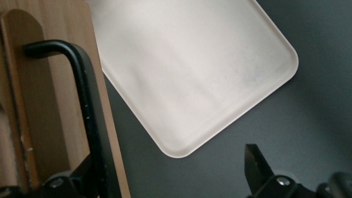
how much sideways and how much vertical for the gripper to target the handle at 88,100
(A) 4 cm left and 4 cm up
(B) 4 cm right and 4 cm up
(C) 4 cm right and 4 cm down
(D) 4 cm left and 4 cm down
A
